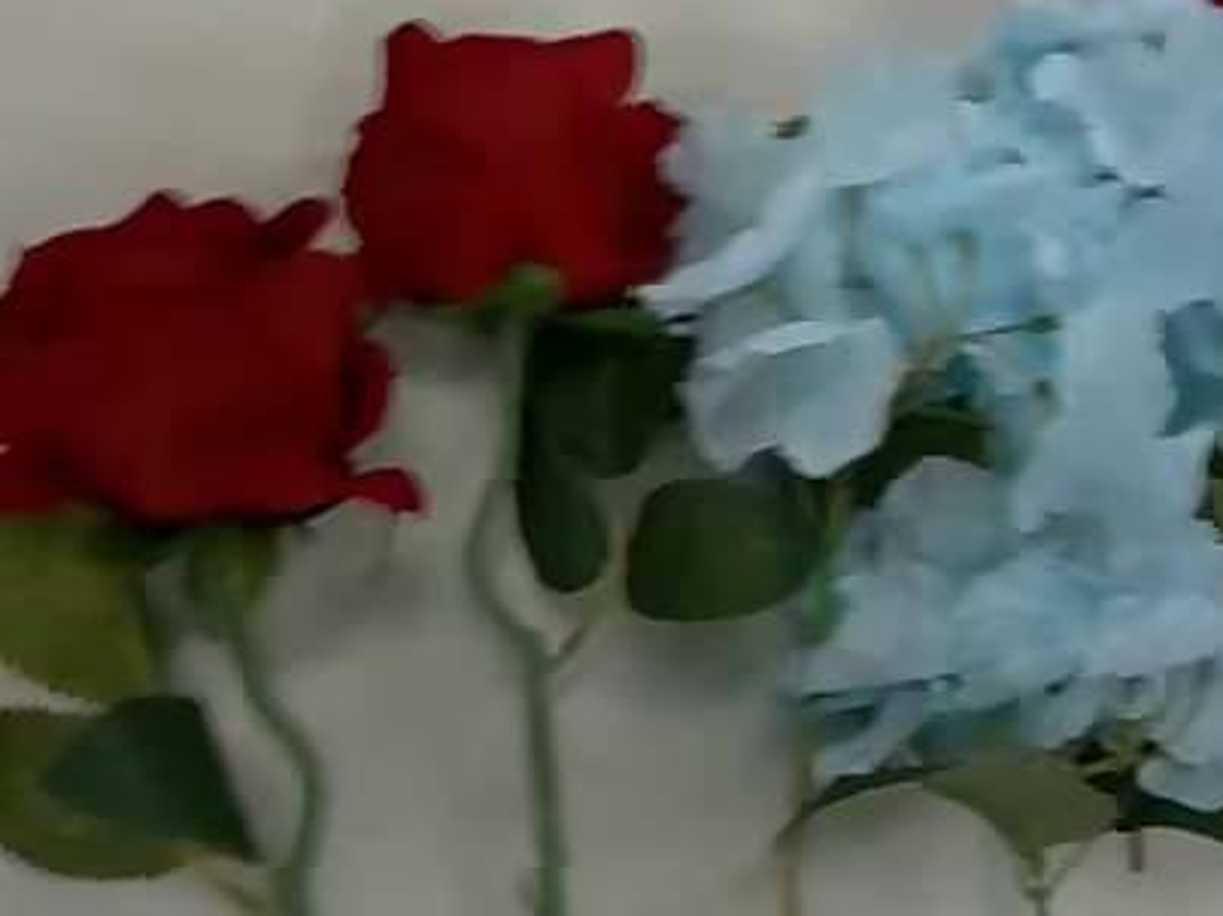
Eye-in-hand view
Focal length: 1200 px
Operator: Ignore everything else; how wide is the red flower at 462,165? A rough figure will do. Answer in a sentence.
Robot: The red flower at 462,165 is roughly 7 centimetres across.
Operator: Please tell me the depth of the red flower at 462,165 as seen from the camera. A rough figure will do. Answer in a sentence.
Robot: The distance between the lens and the red flower at 462,165 is 26 centimetres.
